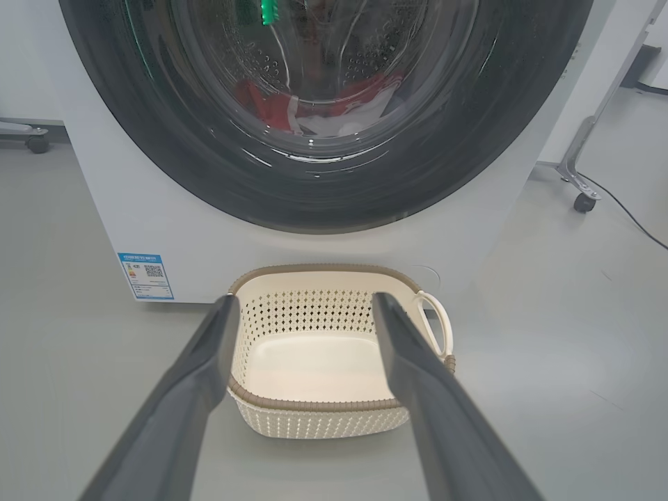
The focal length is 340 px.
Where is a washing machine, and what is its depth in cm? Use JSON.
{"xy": [304, 131], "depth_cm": 41.5}
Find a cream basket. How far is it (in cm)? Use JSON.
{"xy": [307, 381], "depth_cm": 49.7}
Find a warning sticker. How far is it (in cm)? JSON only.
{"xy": [143, 265], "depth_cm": 49.7}
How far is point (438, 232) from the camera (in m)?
0.469
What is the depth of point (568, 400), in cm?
53.0
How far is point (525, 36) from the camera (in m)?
0.299
